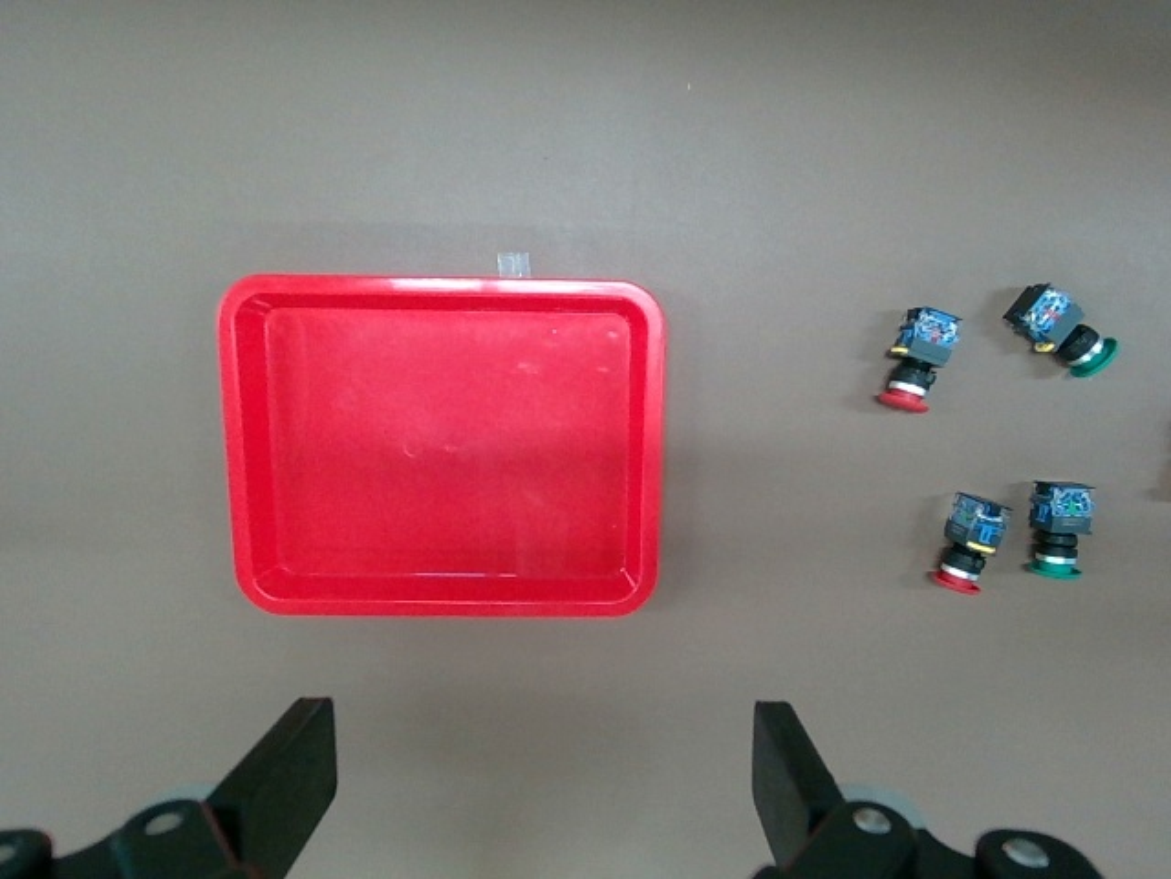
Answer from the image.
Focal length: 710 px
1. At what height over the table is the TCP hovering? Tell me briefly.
The tips are 412 millimetres up.
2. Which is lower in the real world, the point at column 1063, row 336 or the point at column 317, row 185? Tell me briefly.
It's the point at column 317, row 185.
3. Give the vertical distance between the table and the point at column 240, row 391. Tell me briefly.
It's 24 millimetres up.
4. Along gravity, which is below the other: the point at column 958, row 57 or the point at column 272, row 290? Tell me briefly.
It's the point at column 958, row 57.
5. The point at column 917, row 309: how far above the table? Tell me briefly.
It's 15 millimetres up.
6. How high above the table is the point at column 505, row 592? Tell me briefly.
It's 17 millimetres up.
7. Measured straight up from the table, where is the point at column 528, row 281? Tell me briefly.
Its height is 26 millimetres.
